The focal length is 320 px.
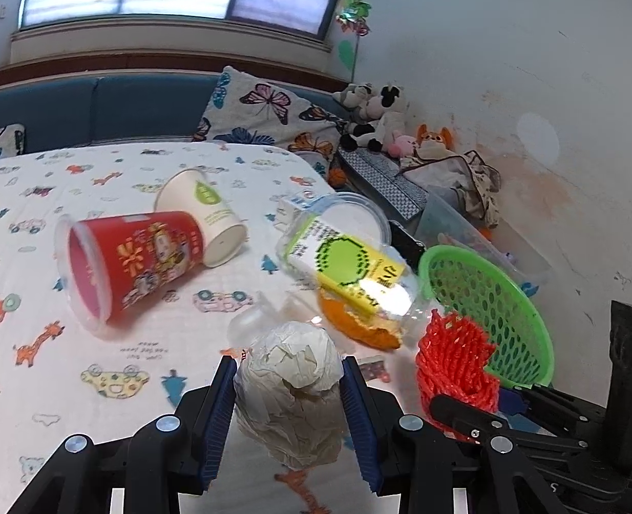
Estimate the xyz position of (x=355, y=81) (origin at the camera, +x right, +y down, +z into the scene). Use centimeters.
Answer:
(24.8, -101.5, 161.7)

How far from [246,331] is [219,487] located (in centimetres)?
10.6

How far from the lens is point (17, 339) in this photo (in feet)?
0.521

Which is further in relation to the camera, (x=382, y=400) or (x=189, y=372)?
(x=189, y=372)

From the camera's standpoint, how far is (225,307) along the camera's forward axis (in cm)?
26.4

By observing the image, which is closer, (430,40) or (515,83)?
(515,83)

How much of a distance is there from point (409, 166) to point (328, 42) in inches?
53.12

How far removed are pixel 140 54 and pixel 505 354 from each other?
1.722 m

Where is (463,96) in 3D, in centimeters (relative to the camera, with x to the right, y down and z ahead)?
(62.1, -66.9, 108.4)

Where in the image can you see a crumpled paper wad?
(289,388)

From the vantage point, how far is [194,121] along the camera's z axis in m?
1.128

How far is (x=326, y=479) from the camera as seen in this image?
0.563ft

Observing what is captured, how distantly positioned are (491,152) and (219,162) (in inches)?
39.72

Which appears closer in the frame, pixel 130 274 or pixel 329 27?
pixel 130 274

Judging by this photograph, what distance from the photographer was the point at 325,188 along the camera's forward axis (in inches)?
20.97

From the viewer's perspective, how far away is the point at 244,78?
1096mm

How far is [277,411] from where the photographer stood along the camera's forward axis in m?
0.099

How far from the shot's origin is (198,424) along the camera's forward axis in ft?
0.242
